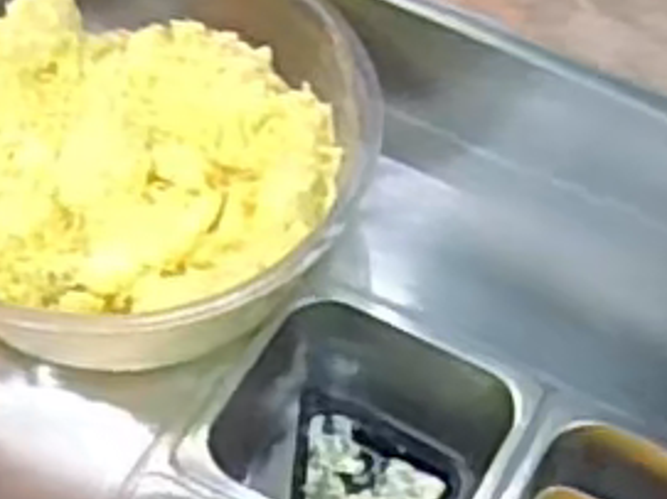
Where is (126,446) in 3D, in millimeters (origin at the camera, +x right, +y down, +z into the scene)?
(-118, 112, 792)

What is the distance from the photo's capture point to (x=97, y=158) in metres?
0.840

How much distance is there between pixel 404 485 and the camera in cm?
86.4

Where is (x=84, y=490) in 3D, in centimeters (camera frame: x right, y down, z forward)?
(-13.8, 13.4, 77.0)

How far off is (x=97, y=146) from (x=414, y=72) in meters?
0.287

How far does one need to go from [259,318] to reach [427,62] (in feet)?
0.991

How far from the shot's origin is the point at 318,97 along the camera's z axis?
859mm

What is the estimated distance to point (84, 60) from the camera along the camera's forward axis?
872 millimetres

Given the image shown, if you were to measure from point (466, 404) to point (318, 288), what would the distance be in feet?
0.410

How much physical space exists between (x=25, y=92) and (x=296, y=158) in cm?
16.9

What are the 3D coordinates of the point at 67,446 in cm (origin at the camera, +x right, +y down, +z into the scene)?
(-15.0, 11.1, 78.6)

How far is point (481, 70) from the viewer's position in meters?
1.023

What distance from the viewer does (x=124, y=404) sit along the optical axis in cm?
81.5

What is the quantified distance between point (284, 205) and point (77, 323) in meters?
0.136

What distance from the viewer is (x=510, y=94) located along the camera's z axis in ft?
3.358

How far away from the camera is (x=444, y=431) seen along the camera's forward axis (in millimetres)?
901

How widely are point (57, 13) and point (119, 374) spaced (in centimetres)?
22.2

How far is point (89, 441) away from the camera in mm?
790
